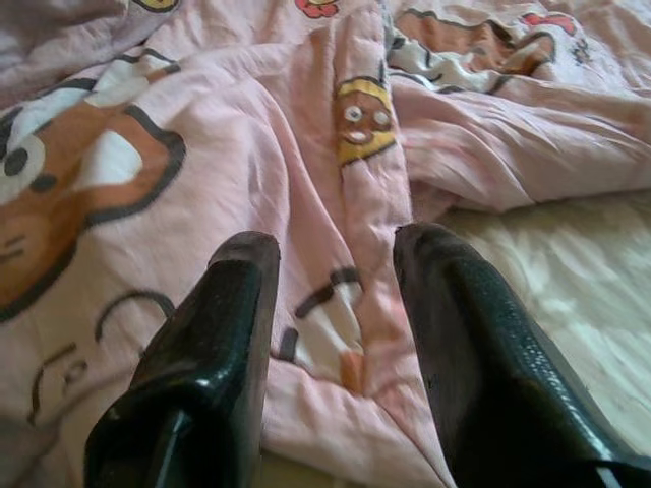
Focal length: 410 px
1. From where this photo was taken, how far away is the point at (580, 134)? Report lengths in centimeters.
30.7
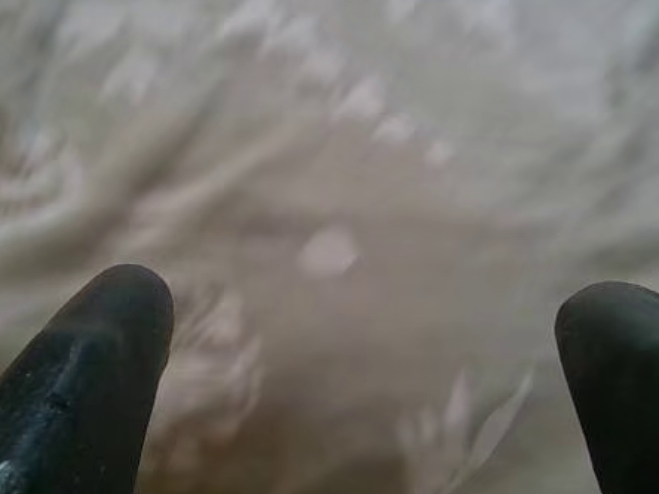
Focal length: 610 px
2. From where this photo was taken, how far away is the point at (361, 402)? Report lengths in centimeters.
22.7
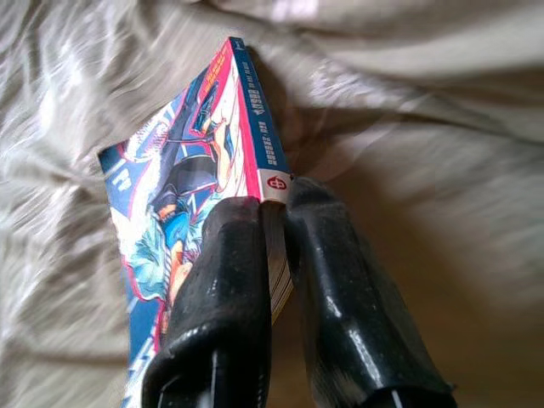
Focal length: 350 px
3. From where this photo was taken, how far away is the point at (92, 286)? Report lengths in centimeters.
24.1
